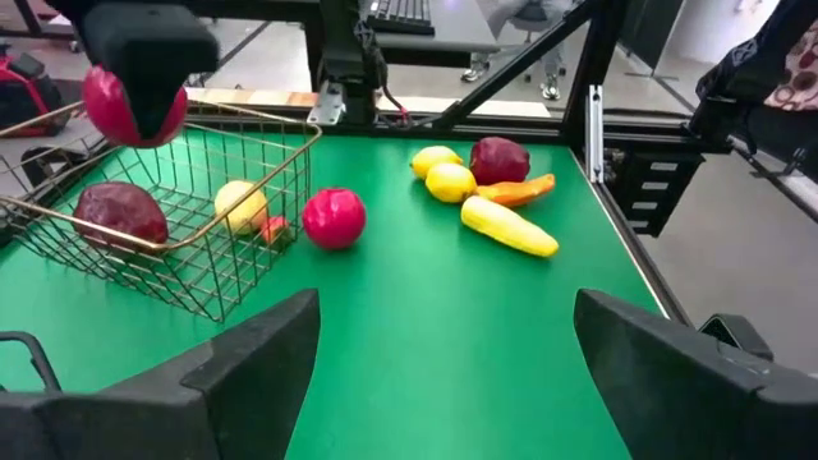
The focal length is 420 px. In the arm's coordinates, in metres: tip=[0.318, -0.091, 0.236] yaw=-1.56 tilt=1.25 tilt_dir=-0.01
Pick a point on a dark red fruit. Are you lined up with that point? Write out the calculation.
Dark red fruit: pixel (119, 212)
Spot straight below the gripper: below the image
Offset right in the image ≈ -0.294 m
Offset up in the image ≈ 0.263 m
Image right, in the arm's axes = (cos(yaw), sin(yaw)) = (cos(-1.56), sin(-1.56)) = (0.011, -1.000)
Image up, in the arm's axes = (-sin(yaw), cos(yaw)) = (1.000, 0.011)
Move = offset right × image right + offset up × image up = -0.294 × (0.011, -1.000) + 0.263 × (1.000, 0.011) = (0.260, 0.297) m
Target = tip + move = (0.318, -0.091) + (0.260, 0.297) = (0.578, 0.206) m
Distance to move = √(0.260² + 0.297²) = 0.395 m
Lined up (within 0.02 m)? 0.395 ≥ 0.02, so no
